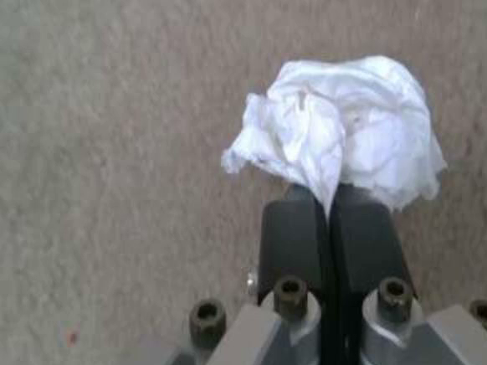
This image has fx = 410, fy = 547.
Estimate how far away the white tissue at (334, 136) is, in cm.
14.2
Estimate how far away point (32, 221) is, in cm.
16.2
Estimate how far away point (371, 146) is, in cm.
13.6
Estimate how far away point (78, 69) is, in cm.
16.5
